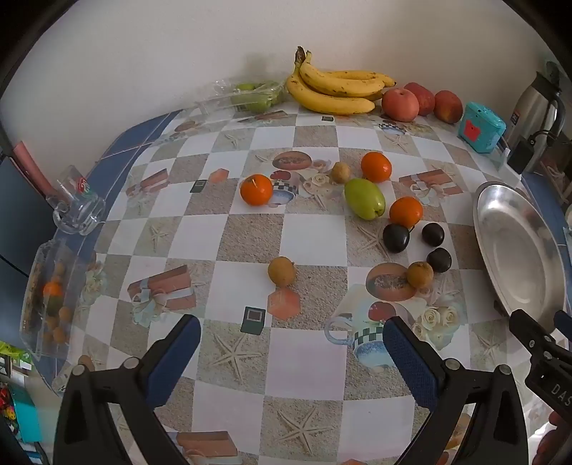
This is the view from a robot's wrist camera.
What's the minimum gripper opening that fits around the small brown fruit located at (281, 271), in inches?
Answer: 1.0 in
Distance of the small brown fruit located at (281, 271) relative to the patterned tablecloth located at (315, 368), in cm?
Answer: 8.9 cm
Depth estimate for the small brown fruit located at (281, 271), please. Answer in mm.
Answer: 187 mm
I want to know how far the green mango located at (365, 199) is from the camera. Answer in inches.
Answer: 8.0 in
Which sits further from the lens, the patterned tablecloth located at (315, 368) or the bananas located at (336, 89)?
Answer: The bananas
